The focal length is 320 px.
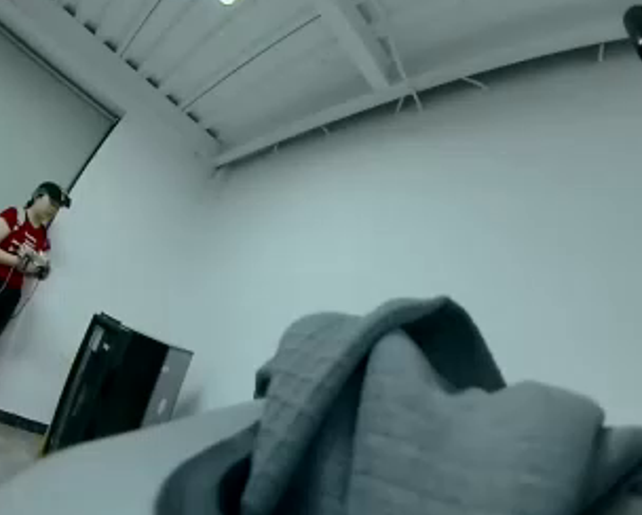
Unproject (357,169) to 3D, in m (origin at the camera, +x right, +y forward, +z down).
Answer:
(0.191, 1.615, -0.459)

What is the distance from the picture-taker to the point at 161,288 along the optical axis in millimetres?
2188

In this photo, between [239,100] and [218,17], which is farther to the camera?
[239,100]

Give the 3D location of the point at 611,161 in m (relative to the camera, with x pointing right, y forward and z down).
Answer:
(1.024, 0.845, -0.329)

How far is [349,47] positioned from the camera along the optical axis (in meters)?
1.335

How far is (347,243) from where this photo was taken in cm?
142.7

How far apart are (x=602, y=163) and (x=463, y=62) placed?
0.799 metres

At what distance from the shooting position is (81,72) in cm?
172.4

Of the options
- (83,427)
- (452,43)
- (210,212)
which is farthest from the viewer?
(210,212)

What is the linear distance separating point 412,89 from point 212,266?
1.594 m

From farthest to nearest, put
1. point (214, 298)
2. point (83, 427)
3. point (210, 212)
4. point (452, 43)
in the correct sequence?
point (210, 212) → point (214, 298) → point (452, 43) → point (83, 427)

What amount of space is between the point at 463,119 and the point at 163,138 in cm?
211.7

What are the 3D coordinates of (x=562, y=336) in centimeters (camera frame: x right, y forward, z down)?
(69.2, 77.0, 23.9)

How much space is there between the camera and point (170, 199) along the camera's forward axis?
229.6cm

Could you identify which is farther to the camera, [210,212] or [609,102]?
[210,212]

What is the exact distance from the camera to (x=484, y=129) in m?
1.240

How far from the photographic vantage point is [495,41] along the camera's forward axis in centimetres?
119.6

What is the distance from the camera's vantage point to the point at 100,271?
1905 millimetres

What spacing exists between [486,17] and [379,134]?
796mm

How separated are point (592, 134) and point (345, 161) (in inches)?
46.91

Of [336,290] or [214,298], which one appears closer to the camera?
[336,290]

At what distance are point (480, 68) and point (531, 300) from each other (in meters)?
1.124

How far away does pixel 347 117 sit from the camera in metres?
1.900
